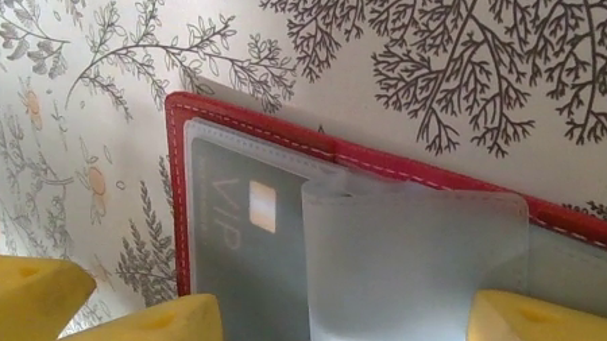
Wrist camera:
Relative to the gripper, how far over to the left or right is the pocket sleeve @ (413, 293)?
Right 1 centimetre
